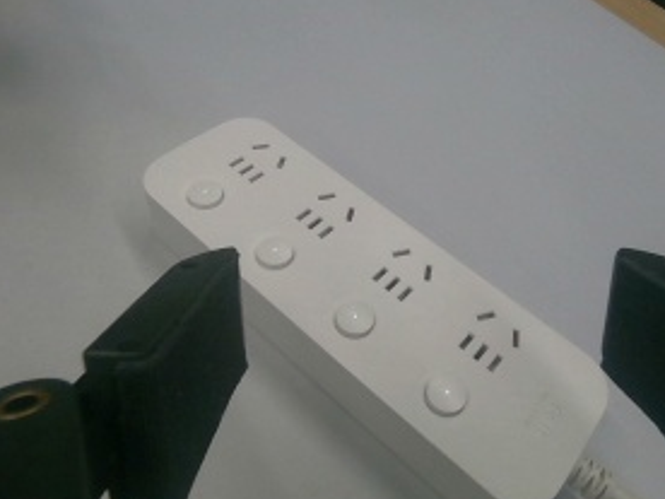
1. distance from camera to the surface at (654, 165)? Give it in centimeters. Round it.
31 centimetres
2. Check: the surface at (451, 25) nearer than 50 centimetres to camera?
Yes
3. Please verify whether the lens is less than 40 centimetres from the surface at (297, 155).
Yes
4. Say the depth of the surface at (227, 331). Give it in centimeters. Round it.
9 centimetres
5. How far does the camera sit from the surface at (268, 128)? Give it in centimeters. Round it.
25 centimetres
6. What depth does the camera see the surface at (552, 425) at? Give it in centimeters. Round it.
18 centimetres
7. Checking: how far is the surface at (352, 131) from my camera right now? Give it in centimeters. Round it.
31 centimetres
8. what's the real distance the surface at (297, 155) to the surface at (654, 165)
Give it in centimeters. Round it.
23 centimetres
